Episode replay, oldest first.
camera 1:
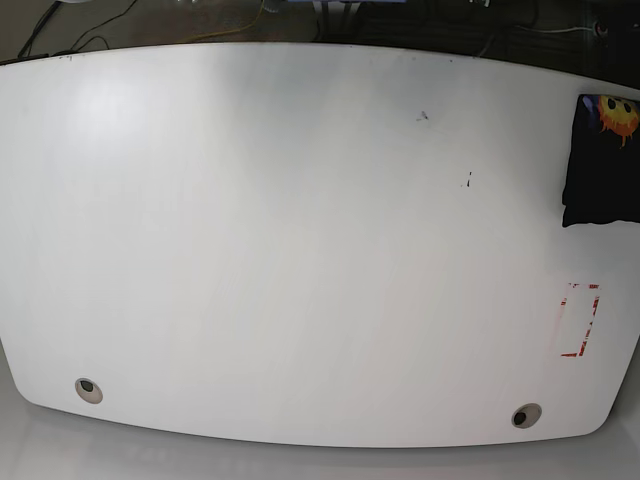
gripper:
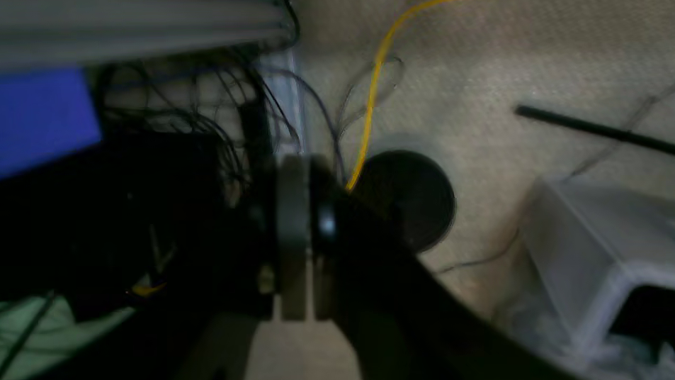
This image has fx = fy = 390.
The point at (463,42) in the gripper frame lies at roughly 64.1 cm from the camera.
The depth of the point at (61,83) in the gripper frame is 19.5 cm.
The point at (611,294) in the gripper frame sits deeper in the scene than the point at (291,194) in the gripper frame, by 36.8 cm.
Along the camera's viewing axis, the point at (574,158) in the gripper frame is 68.4 cm out.
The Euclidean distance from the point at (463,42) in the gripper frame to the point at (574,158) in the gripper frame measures 27.0 cm.
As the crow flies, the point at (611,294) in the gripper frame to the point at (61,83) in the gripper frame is 55.4 cm.
